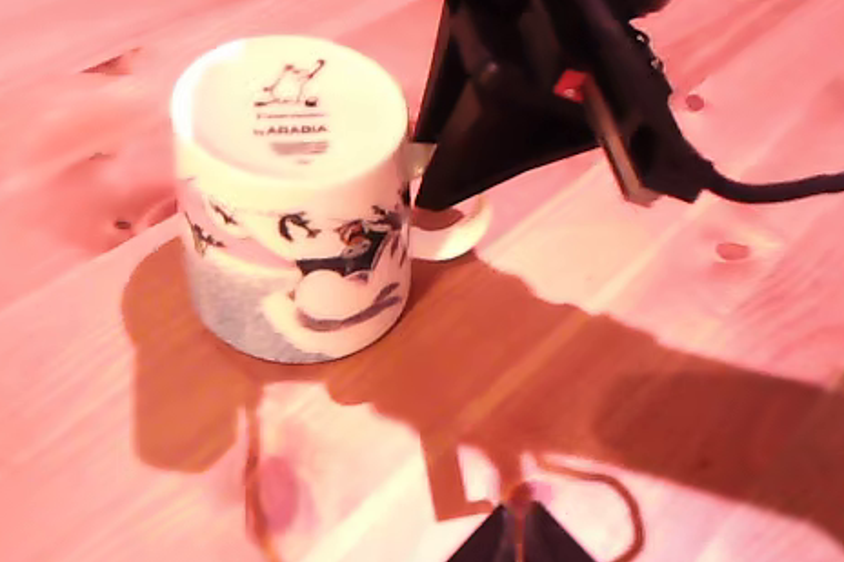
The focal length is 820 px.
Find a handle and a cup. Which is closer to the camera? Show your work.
Handle: at (439, 244), depth ≈ 31.7 cm
Cup: at (299, 162), depth ≈ 24.1 cm
Depths: 24.1 < 31.7
Closer to the camera: cup
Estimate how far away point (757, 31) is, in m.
0.476
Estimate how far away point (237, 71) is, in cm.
25.8
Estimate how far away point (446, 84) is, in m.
0.272
